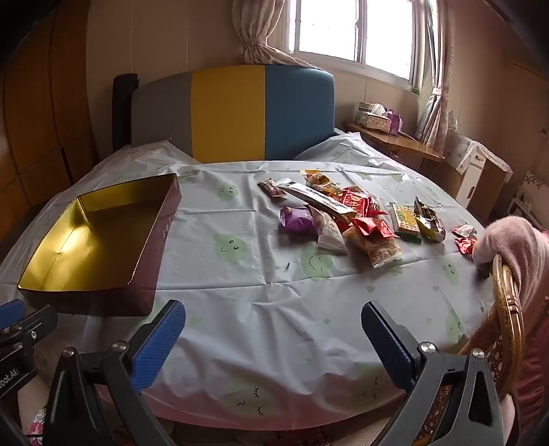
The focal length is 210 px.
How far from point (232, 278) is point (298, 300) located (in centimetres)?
8.4

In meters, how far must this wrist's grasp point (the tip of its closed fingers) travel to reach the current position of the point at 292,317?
0.099

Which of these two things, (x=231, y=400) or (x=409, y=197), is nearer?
(x=231, y=400)

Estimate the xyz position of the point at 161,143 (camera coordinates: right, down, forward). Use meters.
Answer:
(-0.524, -0.455, 0.821)

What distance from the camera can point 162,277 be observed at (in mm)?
242

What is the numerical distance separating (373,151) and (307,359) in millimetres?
885

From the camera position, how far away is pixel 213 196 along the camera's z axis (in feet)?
1.321

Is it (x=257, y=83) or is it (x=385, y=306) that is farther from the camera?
(x=257, y=83)

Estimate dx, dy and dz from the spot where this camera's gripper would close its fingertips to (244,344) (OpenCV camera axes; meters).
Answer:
(-0.029, 0.066, 0.058)

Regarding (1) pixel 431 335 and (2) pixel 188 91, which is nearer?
(1) pixel 431 335

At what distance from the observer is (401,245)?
1.035 feet

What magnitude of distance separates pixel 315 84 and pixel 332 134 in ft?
0.967

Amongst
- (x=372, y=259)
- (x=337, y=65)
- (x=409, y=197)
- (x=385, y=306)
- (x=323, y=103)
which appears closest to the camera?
(x=385, y=306)

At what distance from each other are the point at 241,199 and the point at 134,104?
104.6 centimetres

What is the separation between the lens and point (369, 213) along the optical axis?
36.6 cm

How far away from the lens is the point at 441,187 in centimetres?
129.7

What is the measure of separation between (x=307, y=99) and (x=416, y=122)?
1100 mm

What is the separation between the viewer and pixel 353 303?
230 millimetres

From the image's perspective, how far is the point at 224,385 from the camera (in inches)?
6.18

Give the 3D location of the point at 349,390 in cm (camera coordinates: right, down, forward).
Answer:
(7.3, 14.4, 15.4)

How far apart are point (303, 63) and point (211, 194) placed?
99.9 cm

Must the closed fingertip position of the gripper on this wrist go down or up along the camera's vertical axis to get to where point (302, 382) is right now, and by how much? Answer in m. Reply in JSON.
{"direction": "down", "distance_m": 0.096}

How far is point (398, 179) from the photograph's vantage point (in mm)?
535

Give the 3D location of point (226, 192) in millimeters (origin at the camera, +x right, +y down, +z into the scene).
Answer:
(-94, -96, 414)

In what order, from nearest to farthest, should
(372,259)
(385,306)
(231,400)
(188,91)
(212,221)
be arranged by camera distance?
(231,400) → (385,306) → (372,259) → (212,221) → (188,91)

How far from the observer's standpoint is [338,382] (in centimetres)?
16.0

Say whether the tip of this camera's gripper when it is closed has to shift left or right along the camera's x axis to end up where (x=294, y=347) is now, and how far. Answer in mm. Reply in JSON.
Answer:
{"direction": "right", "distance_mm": 21}
